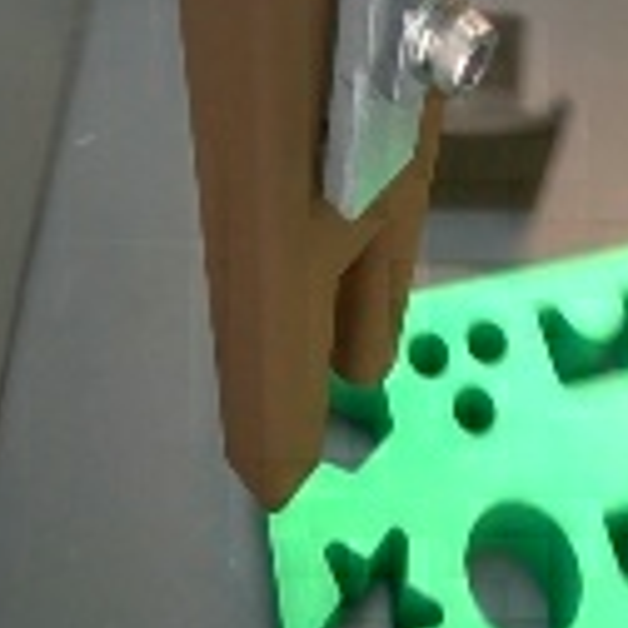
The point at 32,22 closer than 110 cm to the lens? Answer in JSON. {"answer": true}
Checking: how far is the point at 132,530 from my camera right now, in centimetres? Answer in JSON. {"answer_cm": 41.9}
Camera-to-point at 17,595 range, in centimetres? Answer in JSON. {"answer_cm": 40.2}
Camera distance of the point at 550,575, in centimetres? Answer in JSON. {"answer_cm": 40.0}
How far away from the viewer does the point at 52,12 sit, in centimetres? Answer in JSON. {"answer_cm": 54.9}
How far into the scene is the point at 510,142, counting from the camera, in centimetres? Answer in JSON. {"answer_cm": 47.6}
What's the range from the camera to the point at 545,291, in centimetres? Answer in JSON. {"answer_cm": 43.3}
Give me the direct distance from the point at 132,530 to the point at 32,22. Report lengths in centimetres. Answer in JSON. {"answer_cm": 28.6}
